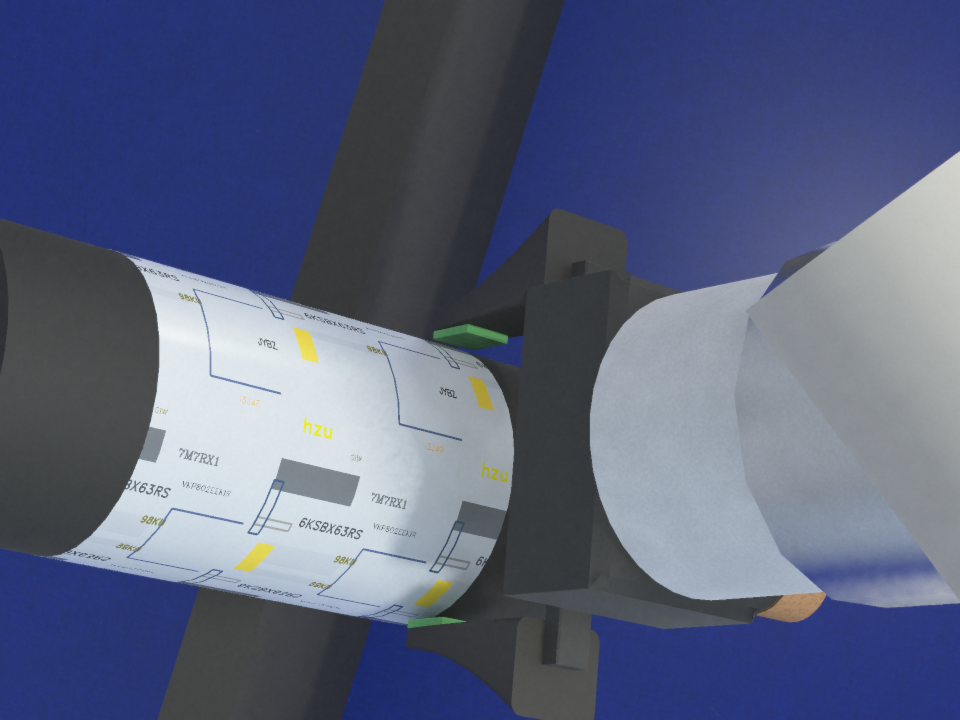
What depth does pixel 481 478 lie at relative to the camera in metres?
0.617

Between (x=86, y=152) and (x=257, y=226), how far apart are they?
13.8cm

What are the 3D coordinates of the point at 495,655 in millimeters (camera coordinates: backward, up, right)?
(-594, -73, 4)

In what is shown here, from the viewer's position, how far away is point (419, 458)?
0.604 metres

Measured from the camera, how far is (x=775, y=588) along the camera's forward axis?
0.542 meters

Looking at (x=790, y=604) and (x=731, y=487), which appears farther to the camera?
(x=790, y=604)

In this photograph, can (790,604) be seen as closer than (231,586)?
No

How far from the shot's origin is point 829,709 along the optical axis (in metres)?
1.753

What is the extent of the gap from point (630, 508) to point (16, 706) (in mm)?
1281

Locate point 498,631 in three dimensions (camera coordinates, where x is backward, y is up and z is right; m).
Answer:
(-0.595, -0.067, 0.005)

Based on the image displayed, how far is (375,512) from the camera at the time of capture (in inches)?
23.55

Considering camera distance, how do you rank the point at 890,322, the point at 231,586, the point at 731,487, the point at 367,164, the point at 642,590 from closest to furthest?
1. the point at 890,322
2. the point at 731,487
3. the point at 642,590
4. the point at 231,586
5. the point at 367,164

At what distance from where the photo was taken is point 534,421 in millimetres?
580

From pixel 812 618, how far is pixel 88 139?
0.637 metres

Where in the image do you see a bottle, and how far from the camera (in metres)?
(252, 442), 0.572 metres

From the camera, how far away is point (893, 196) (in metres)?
1.780

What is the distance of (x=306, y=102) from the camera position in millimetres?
1784

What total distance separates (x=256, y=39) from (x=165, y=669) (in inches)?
18.42
